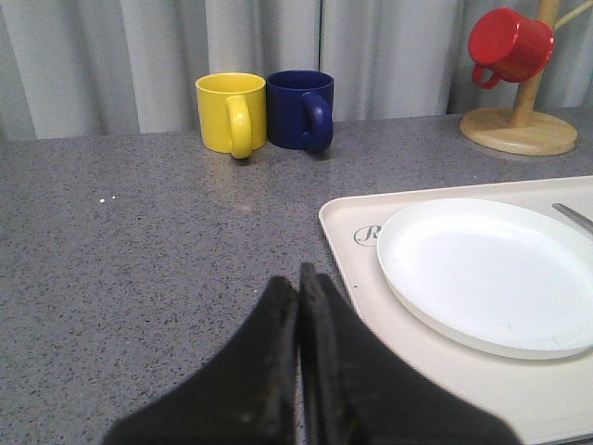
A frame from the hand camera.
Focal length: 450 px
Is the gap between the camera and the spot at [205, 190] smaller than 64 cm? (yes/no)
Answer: Yes
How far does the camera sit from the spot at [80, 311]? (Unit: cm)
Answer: 34.5 cm
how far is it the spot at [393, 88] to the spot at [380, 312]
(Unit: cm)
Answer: 42.5 cm
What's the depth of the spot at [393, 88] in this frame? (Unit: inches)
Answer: 26.6 in
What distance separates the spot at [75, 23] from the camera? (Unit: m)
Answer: 0.579 m
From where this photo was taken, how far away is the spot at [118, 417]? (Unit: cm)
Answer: 27.1 cm
